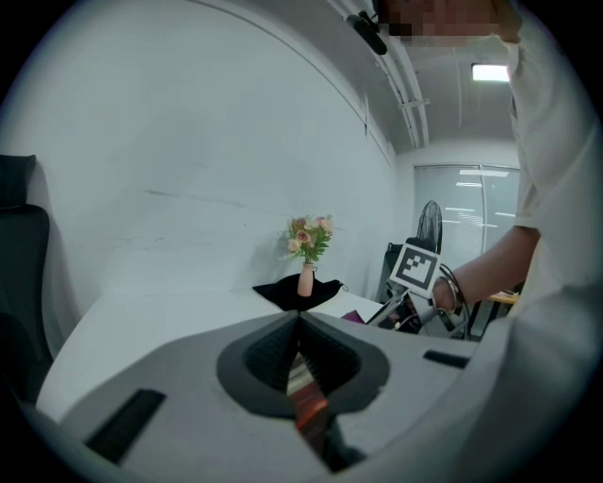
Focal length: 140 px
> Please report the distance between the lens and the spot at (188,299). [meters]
0.349
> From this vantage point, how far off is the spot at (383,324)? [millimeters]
178
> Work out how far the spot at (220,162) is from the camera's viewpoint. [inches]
15.7
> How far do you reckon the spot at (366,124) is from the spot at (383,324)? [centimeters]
169.3
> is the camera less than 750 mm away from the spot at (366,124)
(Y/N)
N
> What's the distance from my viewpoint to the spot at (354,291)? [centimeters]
125.1
